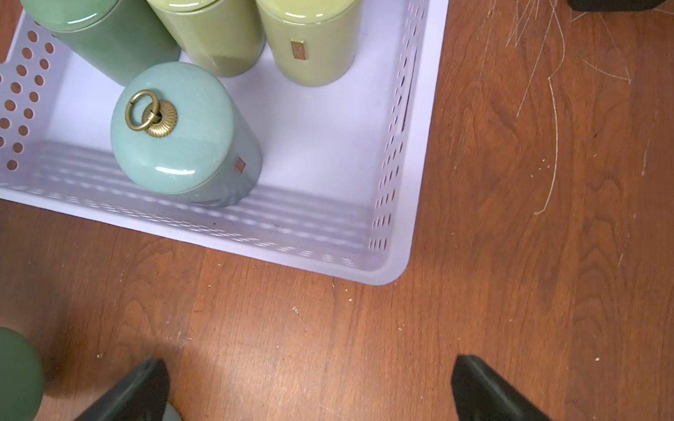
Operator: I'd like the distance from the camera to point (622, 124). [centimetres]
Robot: 27.2 centimetres from the camera.
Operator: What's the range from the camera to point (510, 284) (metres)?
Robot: That's 0.255 metres.
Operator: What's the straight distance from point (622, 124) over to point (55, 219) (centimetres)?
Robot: Somewhere around 50.0 centimetres.
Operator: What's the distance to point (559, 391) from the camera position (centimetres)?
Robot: Looks like 24.8 centimetres.
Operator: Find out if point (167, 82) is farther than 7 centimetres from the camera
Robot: Yes.
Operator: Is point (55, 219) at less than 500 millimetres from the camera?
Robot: Yes.
